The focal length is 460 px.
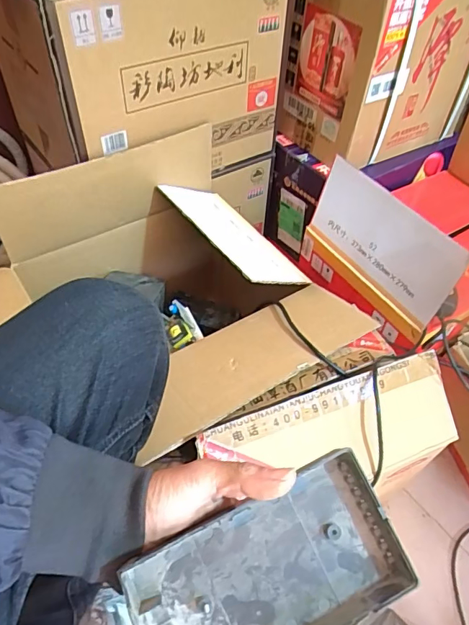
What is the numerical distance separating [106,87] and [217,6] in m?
0.198

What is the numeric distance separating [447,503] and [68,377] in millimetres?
705

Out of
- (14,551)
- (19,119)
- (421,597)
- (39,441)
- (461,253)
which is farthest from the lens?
(19,119)

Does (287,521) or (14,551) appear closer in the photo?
(14,551)

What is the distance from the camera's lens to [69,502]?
299mm

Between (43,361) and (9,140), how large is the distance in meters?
0.827

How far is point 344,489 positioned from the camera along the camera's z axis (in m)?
0.324

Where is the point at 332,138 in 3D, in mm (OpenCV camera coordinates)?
(176, -312, 831)

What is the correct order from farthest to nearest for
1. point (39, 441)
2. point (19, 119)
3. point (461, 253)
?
point (19, 119) > point (461, 253) > point (39, 441)

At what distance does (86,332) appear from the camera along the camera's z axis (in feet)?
1.216

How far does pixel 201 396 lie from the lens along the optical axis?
56.2cm

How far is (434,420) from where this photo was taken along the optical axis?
1.817 feet

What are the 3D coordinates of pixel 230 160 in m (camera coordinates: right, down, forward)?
(-0.008, -0.286, 0.880)

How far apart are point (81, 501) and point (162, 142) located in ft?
1.924

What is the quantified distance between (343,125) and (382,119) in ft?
0.245

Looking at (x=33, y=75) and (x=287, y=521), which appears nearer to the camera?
(x=287, y=521)

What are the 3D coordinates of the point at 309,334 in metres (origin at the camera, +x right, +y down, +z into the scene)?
(0.102, 0.030, 0.630)

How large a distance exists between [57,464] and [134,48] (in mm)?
555

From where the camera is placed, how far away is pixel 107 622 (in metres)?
0.589

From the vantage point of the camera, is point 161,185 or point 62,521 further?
point 161,185

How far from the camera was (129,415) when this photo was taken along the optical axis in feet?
1.281

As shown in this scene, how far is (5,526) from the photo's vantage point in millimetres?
272

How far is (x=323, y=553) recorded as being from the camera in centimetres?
31.3
